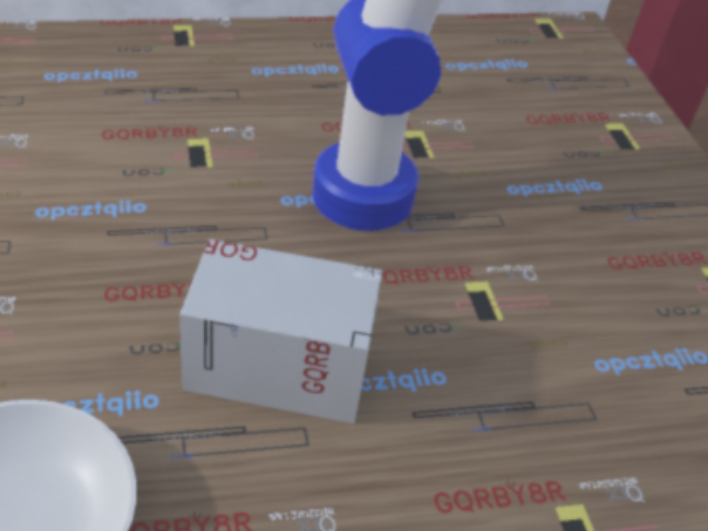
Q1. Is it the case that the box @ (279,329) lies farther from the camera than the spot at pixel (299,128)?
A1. nope

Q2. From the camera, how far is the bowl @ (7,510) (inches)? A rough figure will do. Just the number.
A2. 20

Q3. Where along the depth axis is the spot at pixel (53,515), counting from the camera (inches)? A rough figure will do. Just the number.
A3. 20

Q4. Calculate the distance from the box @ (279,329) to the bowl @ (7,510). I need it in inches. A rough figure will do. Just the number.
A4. 7

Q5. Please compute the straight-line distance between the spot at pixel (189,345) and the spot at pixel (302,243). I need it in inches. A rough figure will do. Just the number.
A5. 7

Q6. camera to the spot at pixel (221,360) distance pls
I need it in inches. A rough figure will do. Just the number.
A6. 22

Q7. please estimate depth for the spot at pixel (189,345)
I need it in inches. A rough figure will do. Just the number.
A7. 22

